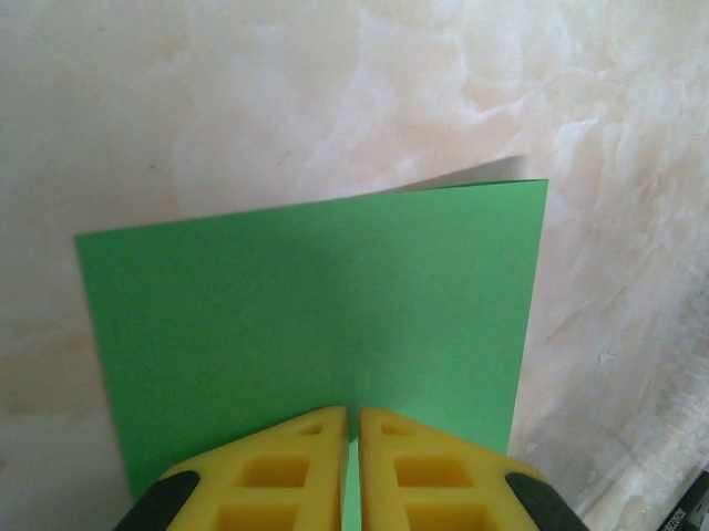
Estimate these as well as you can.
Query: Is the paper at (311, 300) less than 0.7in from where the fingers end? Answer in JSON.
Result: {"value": false}
